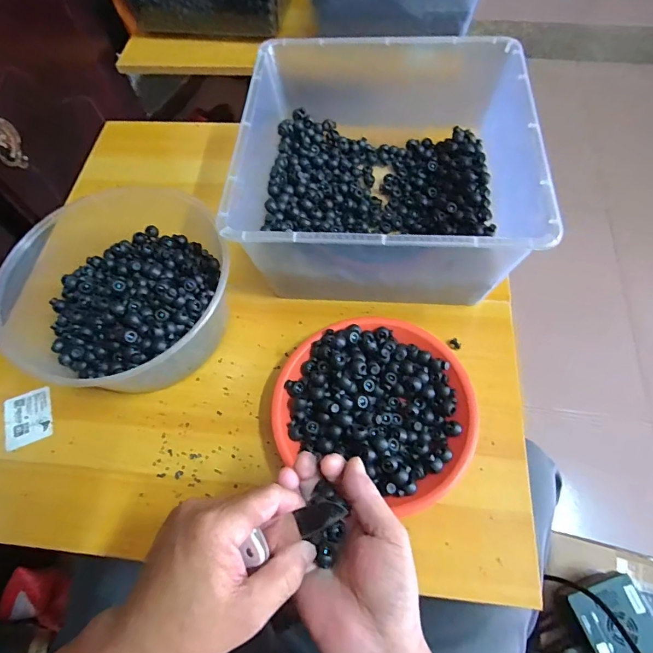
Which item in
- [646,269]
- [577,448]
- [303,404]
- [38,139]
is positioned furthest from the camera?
[646,269]

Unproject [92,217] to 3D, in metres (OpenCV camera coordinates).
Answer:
(-0.280, -0.130, 0.500)

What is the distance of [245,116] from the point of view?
43.6cm

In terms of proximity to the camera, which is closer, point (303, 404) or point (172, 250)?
point (303, 404)

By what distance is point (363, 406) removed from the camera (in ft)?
1.345

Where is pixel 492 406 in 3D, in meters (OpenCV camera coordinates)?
(0.168, 0.081, 0.424)

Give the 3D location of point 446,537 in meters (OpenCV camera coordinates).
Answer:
(0.110, 0.195, 0.385)

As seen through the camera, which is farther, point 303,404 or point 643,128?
point 643,128

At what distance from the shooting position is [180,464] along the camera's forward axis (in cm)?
42.4

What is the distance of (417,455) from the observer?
1.293 feet

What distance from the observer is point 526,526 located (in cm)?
37.8

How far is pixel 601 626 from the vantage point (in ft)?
1.467

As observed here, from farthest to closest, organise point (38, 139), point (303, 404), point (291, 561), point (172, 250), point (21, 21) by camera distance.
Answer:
1. point (38, 139)
2. point (21, 21)
3. point (172, 250)
4. point (303, 404)
5. point (291, 561)

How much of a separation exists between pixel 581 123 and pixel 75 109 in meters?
1.335

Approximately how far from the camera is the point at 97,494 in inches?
16.56

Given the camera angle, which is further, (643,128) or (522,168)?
(643,128)

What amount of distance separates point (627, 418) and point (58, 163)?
1.287 metres

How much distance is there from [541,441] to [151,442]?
1155 millimetres

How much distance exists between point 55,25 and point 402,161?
538mm

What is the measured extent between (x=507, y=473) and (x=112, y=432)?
1.327 ft

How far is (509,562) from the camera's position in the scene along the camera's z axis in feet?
1.208

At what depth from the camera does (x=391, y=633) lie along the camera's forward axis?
25.6 cm

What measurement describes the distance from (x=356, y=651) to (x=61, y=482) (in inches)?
13.24
